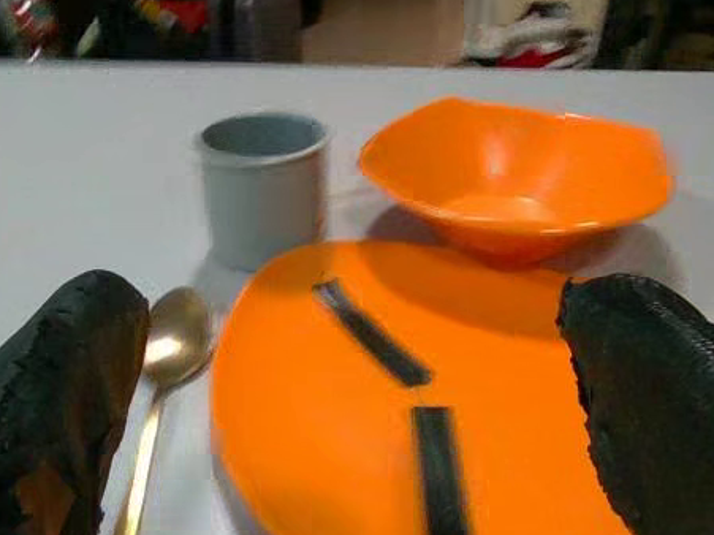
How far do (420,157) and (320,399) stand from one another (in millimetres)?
213

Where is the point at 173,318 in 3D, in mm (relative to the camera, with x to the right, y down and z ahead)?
(-95, 27, 327)

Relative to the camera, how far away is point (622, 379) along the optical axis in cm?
8.6

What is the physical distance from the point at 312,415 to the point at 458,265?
0.14 m

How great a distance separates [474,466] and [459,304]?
0.11 m

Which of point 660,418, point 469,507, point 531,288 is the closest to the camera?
point 660,418

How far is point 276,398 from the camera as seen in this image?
0.30m

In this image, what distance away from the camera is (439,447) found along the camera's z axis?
27.7cm

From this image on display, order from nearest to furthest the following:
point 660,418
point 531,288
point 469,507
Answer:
point 660,418 < point 469,507 < point 531,288

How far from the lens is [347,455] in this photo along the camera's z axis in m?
0.28

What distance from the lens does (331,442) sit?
0.940 feet

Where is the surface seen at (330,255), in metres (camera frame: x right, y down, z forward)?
(-0.017, -0.007, 0.385)

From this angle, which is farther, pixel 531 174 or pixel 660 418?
pixel 531 174

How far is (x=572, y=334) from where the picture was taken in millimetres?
100

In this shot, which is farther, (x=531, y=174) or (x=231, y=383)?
(x=531, y=174)

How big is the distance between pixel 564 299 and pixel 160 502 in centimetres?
21.4

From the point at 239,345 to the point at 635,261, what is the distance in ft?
0.82

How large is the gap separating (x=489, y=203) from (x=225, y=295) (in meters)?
0.20

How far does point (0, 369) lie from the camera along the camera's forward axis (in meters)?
0.07

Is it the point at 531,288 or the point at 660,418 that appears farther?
the point at 531,288

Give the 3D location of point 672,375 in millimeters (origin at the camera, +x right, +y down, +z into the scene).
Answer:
(36, 12, 76)

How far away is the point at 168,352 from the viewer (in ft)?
1.02

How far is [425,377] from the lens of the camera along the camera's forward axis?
1.047ft
